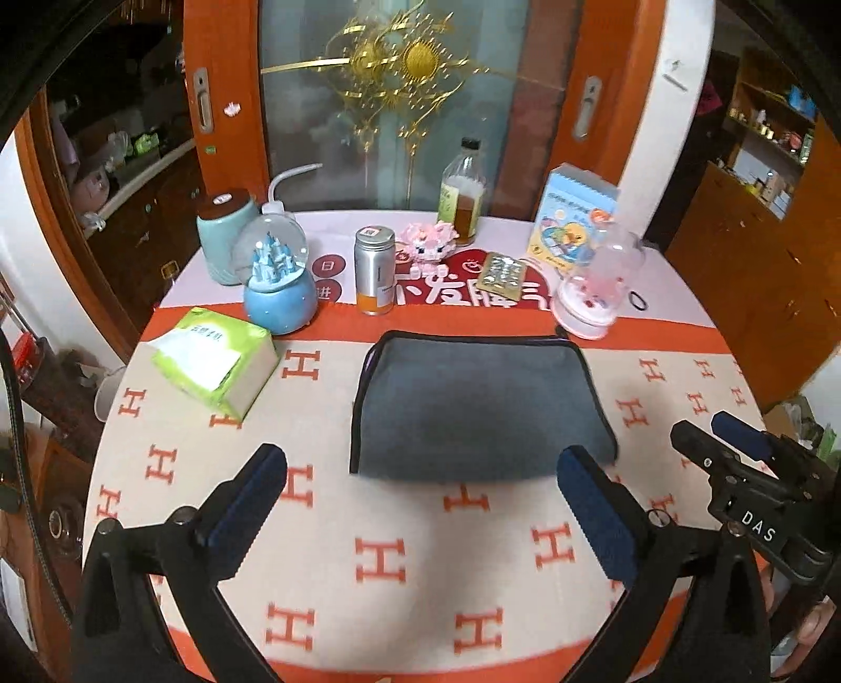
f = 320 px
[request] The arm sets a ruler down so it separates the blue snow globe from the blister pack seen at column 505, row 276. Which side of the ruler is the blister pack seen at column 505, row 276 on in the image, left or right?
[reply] Right
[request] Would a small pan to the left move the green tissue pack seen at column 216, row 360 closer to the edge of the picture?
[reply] No
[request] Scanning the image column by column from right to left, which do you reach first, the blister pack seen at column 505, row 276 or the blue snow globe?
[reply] The blister pack
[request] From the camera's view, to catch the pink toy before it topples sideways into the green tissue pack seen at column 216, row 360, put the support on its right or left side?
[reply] Left
